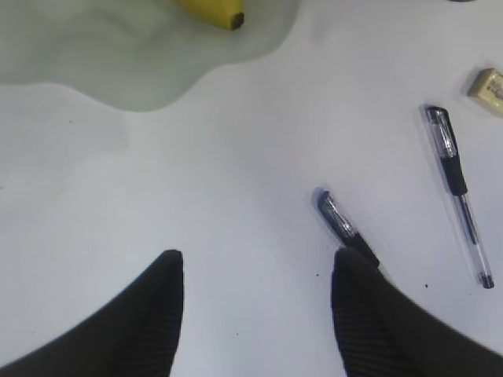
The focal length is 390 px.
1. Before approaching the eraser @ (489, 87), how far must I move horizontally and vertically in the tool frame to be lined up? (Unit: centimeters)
To line the gripper up with the eraser @ (489, 87) in its own frame, it should move 15.7cm to the right and 3.4cm up.
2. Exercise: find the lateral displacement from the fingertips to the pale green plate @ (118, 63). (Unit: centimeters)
Around 8.3cm to the left.
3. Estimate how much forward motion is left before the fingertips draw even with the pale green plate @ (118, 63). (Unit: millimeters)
Roughly 139mm ahead of the tips.
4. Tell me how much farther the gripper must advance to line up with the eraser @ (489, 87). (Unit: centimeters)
About 16.9cm, forward only.
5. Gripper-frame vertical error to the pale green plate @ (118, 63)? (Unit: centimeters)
The gripper's vertical error to the pale green plate @ (118, 63), expressed in its own frame, is 5.2cm up.
